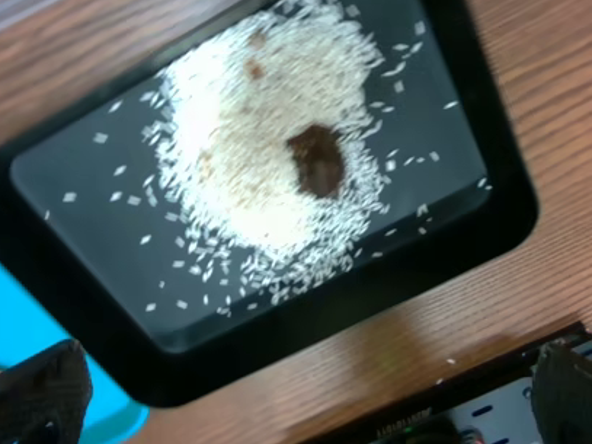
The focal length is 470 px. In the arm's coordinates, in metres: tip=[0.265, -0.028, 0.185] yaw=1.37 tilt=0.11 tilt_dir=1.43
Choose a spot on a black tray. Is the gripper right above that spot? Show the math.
Black tray: pixel (172, 351)
Spot straight below the gripper: (274, 118)
Gap right in the picture ≈ -0.075 m
Gap up in the picture ≈ -0.164 m
Picture right, in the arm's axes = (cos(yaw), sin(yaw)) = (cos(1.37), sin(1.37)) = (0.199, 0.980)
Picture up, in the arm's axes = (-sin(yaw), cos(yaw)) = (-0.980, 0.199)
Move = gap right × picture right + gap up × picture up = -0.075 × (0.199, 0.980) + (-0.164) × (-0.980, 0.199) = (0.146, -0.106) m
New position = tip + move = (0.265, -0.028) + (0.146, -0.106) = (0.411, -0.134) m
Distance to move = √(0.146² + (-0.106)²) = 0.180 m
Lined up (within 0.02 m)? 0.180 ≥ 0.02, so no
